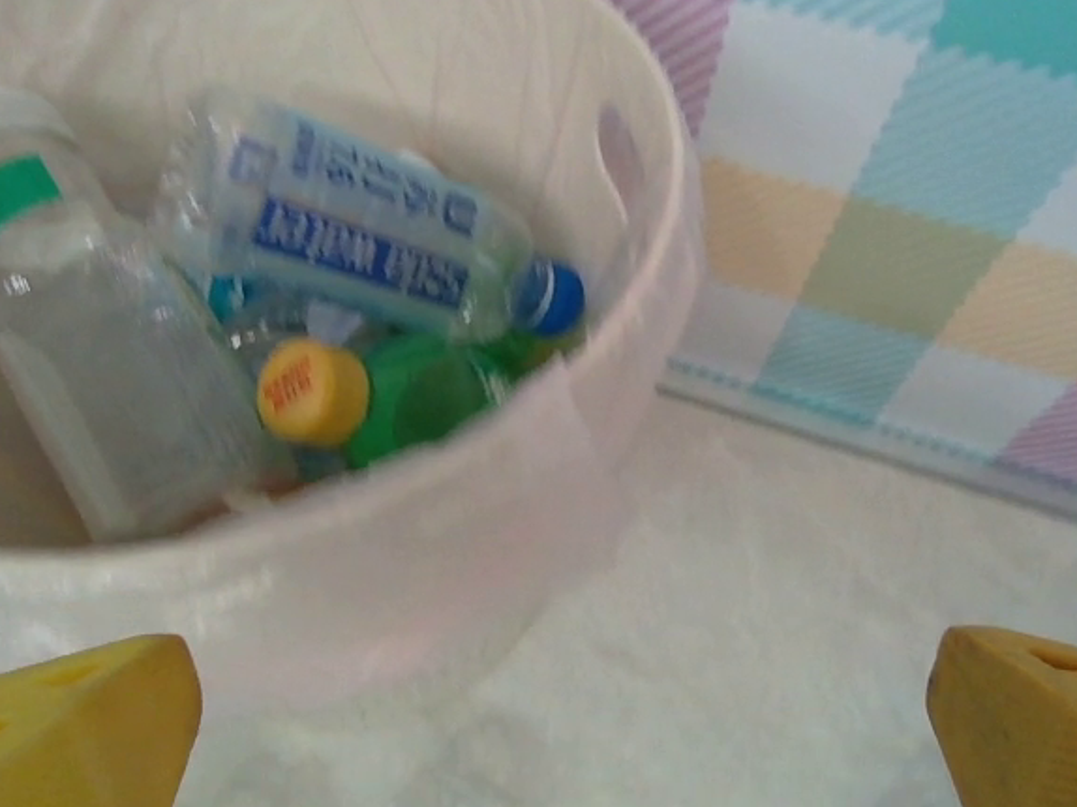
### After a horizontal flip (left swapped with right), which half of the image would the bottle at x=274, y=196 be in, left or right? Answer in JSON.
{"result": "right"}

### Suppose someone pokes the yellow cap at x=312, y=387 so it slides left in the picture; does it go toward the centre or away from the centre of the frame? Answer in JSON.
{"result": "away from the centre"}

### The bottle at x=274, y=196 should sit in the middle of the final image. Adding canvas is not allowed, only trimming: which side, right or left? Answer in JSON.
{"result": "right"}

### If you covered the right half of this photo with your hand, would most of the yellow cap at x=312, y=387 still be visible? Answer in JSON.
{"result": "yes"}

